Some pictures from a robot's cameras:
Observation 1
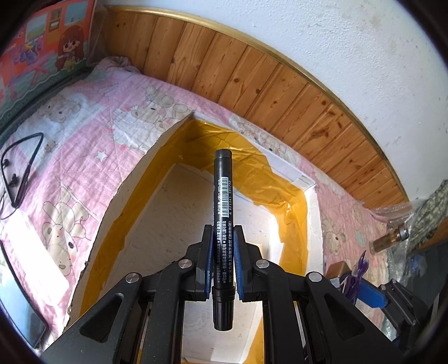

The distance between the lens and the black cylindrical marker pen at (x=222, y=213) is 11.4 cm.
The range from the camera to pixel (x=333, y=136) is 44.6 cm.
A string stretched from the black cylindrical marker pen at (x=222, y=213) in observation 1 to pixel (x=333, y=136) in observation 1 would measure 51.3 cm.
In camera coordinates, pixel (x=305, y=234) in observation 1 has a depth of 22.3 cm.
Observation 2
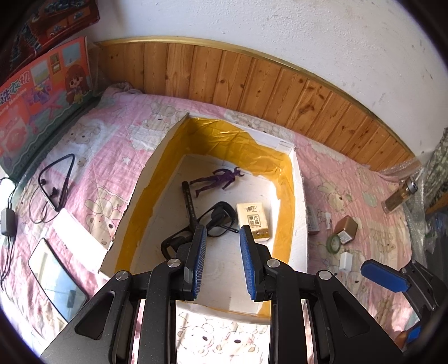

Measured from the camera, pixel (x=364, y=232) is 37.3 cm away.
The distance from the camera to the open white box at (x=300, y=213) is 23.4 cm.
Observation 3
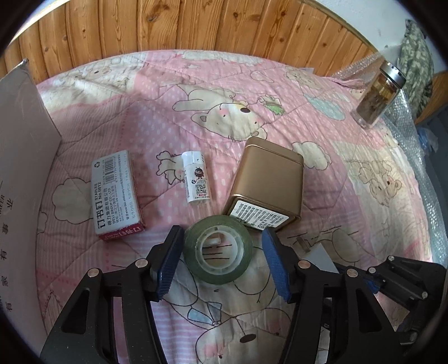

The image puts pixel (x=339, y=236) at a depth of 13.9 cm.
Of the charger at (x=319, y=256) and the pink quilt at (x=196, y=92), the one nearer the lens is the charger.
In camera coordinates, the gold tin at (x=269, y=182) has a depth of 10.2 cm.
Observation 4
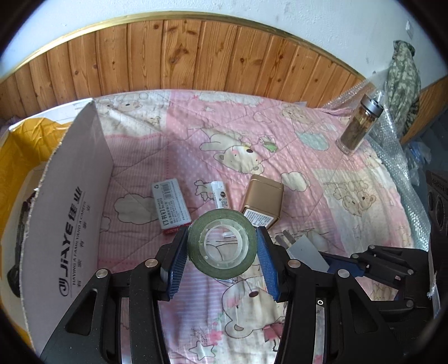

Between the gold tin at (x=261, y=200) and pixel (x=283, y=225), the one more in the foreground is the gold tin at (x=261, y=200).
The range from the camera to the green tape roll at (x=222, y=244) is 20.1 cm.
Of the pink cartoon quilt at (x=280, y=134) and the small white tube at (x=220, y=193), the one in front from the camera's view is the small white tube.
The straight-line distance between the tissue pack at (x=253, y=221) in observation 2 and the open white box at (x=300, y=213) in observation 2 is 9.4 cm.
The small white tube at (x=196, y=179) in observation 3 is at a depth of 13.7 cm.
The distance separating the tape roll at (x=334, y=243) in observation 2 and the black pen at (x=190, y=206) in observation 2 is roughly 34.2 cm.
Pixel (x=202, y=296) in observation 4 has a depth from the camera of 16.0 cm.
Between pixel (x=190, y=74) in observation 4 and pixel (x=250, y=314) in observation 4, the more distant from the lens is pixel (x=190, y=74) in observation 4.
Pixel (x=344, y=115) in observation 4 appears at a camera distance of 53.2 cm.
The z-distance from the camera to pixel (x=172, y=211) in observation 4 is 19.9 cm.
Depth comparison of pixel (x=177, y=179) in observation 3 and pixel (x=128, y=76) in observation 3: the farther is pixel (x=128, y=76) in observation 3.
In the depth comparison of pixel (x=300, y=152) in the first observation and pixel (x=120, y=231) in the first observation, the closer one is pixel (x=120, y=231) in the first observation.
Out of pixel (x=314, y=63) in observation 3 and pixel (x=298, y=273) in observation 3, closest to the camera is pixel (x=298, y=273) in observation 3.
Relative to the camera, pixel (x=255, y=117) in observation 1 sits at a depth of 48.1 cm.
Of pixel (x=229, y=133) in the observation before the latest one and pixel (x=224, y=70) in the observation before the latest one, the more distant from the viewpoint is pixel (x=224, y=70) in the observation before the latest one.
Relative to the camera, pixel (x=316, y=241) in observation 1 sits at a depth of 19.5 cm.
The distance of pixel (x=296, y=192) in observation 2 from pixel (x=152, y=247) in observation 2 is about 25.7 cm.
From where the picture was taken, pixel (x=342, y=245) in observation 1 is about 39.5 cm away.
